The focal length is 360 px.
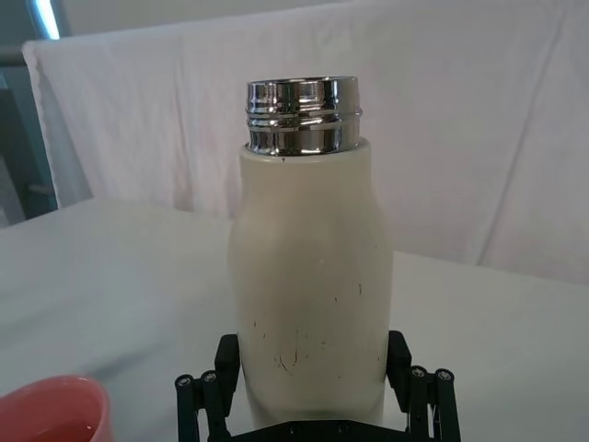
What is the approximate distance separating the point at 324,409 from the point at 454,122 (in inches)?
15.64

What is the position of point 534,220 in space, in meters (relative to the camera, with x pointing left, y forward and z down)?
(-0.287, 0.435, -0.008)

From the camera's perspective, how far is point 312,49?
489mm

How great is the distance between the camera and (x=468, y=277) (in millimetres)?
418

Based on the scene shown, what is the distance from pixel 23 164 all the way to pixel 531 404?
124.3 centimetres

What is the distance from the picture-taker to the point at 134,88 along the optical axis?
2.174 ft

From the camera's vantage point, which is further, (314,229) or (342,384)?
(342,384)

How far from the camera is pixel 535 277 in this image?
0.414 m

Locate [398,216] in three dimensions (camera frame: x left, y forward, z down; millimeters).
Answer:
(-145, 516, -14)

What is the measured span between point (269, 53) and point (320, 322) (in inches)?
19.11

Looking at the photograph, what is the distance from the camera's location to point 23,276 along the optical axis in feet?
1.487

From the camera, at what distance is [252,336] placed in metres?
0.142

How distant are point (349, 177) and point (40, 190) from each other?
1193 mm

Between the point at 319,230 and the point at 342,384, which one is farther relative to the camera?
the point at 342,384

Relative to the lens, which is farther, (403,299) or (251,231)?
(403,299)

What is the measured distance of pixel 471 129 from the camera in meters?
0.431

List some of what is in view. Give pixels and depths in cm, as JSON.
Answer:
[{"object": "thermos", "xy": [308, 266], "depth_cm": 12.1}]

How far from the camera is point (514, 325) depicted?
339 mm
